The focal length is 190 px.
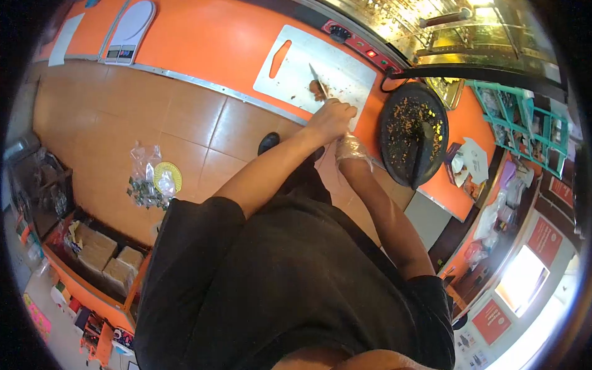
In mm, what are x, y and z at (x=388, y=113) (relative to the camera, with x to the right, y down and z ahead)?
(265, -207, 476)

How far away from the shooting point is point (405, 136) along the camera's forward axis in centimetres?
52.6

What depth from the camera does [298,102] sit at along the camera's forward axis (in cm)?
45.4

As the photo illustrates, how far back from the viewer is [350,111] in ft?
1.34

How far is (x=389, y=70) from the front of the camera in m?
0.41

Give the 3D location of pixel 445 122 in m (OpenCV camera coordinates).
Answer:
(0.551, -0.235, 0.519)

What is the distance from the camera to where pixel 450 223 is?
109.1 centimetres

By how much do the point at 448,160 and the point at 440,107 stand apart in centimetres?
23.3

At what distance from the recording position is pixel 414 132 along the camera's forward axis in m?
0.52

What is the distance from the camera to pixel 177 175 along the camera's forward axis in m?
1.20

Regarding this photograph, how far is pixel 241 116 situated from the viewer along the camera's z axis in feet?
3.81

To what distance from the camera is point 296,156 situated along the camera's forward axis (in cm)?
37.8

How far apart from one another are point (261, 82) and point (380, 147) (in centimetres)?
36.7

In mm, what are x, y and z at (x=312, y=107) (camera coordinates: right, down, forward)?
(44, -201, 470)
